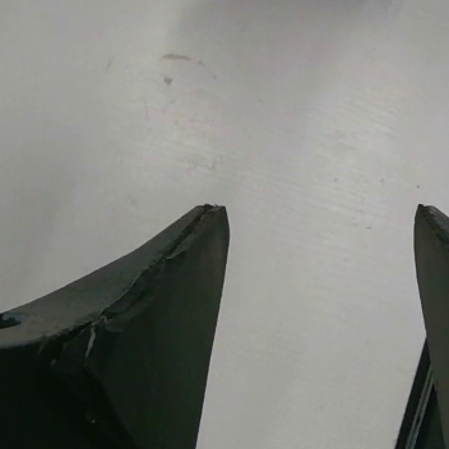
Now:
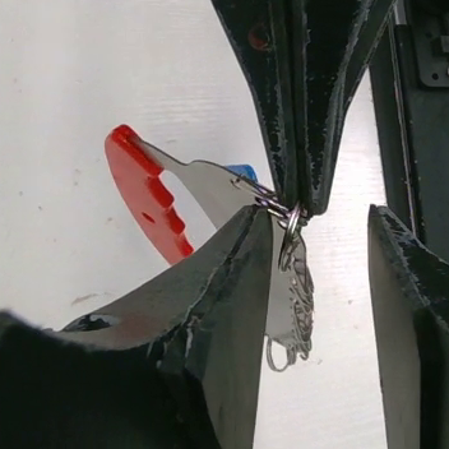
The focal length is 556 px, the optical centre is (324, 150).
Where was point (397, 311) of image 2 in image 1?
on the gripper
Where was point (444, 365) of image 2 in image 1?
on the gripper
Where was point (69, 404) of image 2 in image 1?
on the gripper
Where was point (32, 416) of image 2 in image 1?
on the gripper
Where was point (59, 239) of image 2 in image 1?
out of view
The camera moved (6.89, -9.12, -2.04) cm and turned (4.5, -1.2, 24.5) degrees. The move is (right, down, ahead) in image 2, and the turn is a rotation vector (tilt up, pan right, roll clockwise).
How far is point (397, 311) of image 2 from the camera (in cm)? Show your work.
In image 1: it moves with the camera, so can't triangulate
Depth by eye ≈ 7.9 cm
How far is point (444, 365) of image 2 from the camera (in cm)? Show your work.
In image 1: it moves with the camera, so can't triangulate
Depth by eye ≈ 4.7 cm
